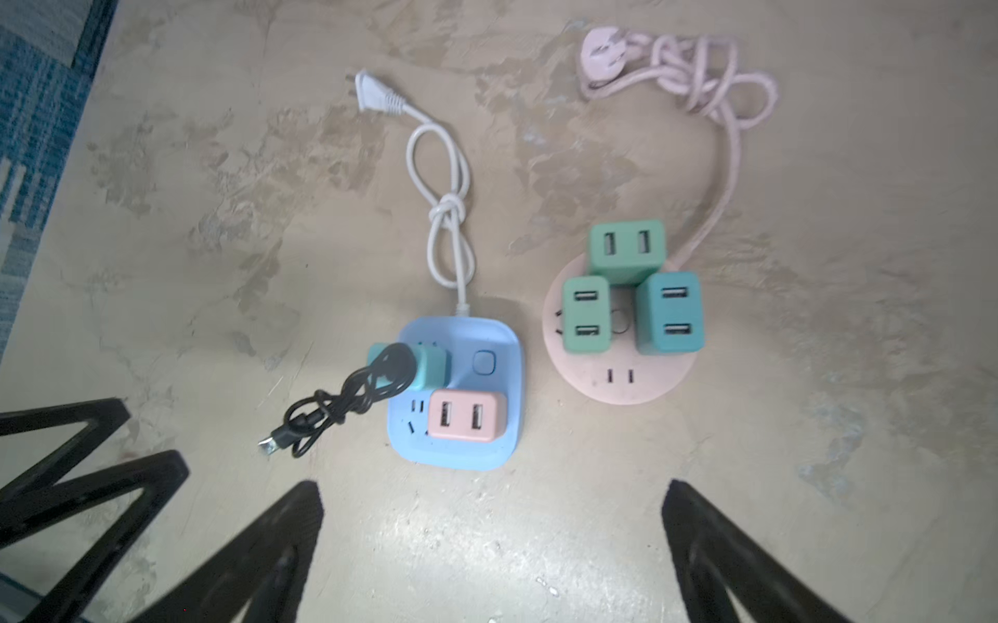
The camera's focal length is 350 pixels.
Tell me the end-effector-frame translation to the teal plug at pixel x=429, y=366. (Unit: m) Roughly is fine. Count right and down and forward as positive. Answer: (-0.04, 0.05, 0.12)
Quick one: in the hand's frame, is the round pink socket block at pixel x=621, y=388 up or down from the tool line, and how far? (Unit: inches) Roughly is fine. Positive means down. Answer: 2
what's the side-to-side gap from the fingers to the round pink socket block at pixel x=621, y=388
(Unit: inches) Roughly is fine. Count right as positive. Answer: 3
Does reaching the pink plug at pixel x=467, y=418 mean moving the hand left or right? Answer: left
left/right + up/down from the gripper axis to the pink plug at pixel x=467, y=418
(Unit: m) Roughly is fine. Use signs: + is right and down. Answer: (-0.01, 0.05)
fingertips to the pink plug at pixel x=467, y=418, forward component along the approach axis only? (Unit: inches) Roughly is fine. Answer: 3
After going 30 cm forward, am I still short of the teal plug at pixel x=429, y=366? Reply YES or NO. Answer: NO
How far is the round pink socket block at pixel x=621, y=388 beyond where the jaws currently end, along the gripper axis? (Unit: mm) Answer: 117
